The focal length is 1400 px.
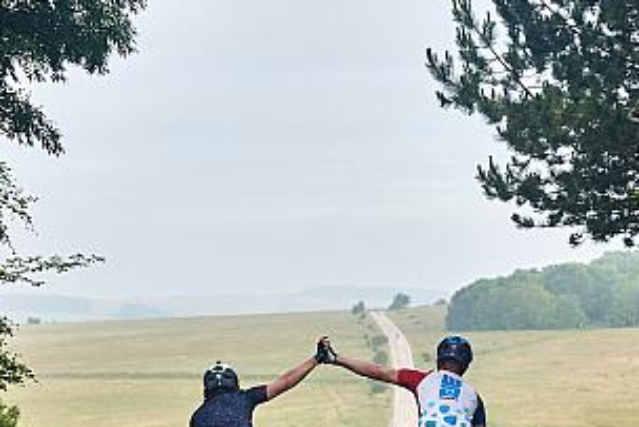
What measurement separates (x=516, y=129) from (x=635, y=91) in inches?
92.3

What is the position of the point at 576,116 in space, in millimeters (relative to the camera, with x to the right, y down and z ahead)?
(4580, -1714, 25000)

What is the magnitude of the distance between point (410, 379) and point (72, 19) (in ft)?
58.5

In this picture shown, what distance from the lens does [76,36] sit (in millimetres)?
27343

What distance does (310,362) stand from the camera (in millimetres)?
10888

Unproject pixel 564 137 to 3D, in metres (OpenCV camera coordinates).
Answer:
(4.49, -1.38, 25.76)

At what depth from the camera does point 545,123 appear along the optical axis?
25820mm

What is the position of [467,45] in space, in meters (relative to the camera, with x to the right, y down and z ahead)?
(3.01, -3.40, 28.63)

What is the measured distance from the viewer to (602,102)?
25070 millimetres

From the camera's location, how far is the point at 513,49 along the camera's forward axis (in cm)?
2837

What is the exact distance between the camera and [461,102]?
28635mm

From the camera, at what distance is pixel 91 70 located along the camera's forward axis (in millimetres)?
28907

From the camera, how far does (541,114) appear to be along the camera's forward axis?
25880 mm

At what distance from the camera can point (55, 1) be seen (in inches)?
1061
